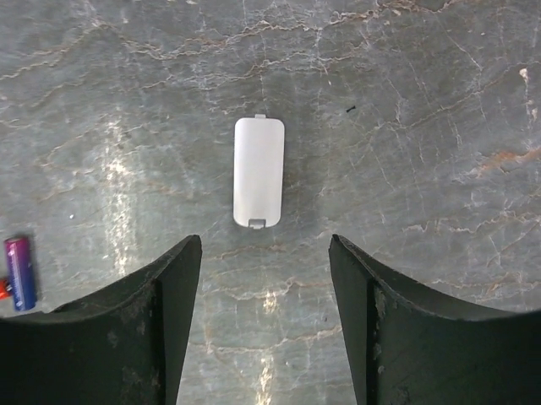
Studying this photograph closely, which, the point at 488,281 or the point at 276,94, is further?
the point at 488,281

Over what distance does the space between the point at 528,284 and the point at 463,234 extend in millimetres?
67

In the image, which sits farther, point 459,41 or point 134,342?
point 459,41

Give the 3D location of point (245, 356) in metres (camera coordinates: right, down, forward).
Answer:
(-0.016, 0.103, 0.220)

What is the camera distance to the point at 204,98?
17.9 cm

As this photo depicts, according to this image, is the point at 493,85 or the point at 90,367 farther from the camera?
the point at 493,85

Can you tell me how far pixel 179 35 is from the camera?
170 millimetres

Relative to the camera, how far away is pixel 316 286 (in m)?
0.212

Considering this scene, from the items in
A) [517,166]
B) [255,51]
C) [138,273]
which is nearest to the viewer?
[138,273]

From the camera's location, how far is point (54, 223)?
187mm

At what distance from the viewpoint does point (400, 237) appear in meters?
0.209

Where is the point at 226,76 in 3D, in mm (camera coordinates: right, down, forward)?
(-23, -68, 177)

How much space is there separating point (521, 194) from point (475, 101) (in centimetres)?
7.0

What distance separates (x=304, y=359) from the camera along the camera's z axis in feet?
0.737

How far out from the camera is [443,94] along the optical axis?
0.623ft

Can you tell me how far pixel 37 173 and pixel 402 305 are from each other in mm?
194

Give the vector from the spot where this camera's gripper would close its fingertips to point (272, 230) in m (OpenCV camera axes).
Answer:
(0.004, -0.001, 0.051)

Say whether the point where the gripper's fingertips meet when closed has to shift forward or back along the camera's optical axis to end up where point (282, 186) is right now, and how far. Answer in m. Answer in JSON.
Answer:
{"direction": "forward", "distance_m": 0.045}

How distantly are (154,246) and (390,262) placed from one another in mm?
148

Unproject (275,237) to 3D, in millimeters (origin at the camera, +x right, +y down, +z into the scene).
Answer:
(4, 21, 202)

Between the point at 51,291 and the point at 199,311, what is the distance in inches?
3.50

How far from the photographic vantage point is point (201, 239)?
0.197 m

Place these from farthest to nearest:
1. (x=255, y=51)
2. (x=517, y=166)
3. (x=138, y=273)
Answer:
1. (x=517, y=166)
2. (x=255, y=51)
3. (x=138, y=273)

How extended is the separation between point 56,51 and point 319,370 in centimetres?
25.0

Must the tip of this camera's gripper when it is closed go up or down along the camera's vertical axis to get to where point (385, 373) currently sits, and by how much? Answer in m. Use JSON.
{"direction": "down", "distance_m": 0.025}

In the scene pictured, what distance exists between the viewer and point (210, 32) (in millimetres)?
171

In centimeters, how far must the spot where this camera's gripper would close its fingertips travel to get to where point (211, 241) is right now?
5.9
